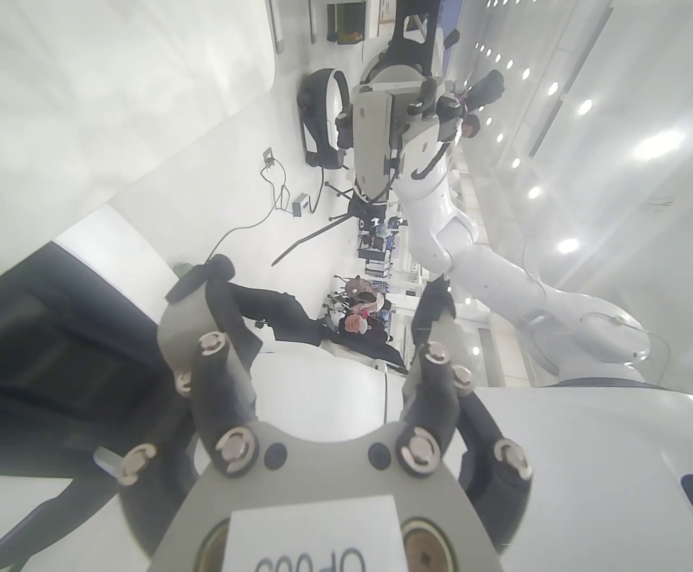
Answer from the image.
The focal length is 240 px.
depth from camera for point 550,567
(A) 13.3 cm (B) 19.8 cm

(B) 19.8 cm

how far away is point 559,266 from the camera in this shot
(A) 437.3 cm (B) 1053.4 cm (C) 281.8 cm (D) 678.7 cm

(A) 437.3 cm

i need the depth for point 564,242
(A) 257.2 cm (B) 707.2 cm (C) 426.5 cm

(C) 426.5 cm

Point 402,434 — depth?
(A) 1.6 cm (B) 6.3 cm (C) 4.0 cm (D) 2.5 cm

(B) 6.3 cm

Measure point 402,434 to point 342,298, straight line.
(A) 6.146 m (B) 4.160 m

(B) 4.160 m

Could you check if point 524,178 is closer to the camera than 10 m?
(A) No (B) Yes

(B) Yes

